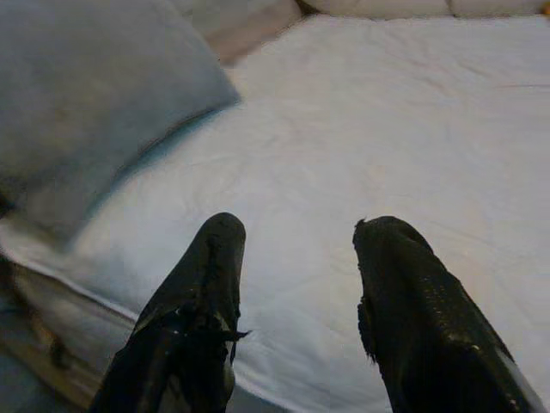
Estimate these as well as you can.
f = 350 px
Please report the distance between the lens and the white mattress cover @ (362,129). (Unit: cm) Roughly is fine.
around 54 centimeters
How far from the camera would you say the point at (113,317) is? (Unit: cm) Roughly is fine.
around 42 centimeters
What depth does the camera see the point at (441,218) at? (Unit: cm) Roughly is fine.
around 38 centimeters
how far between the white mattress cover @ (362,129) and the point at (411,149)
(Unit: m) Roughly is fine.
around 0.09 meters
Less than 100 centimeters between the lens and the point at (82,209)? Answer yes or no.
yes
